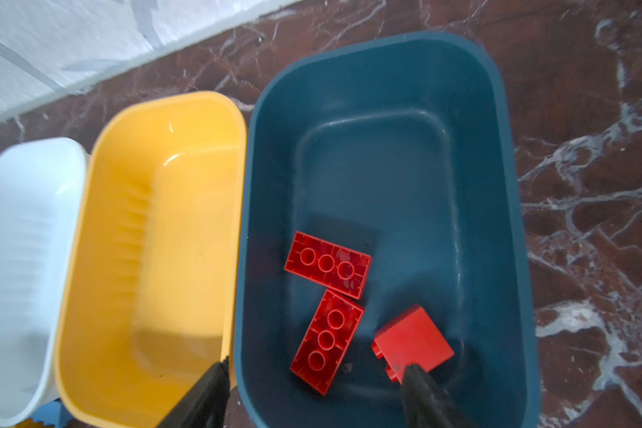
(1) If the gripper's fingertips can travel only 100 millimetres, is the teal container at pixel (380,164) out of reach?
Solution: yes
(2) If the studs-up red brick at pixel (410,341) had to go to where the teal container at pixel (380,164) is, what would the move be in the camera's left/right, up/down and forward/back directions?
Solution: left 5 millimetres / up 121 millimetres / forward 56 millimetres
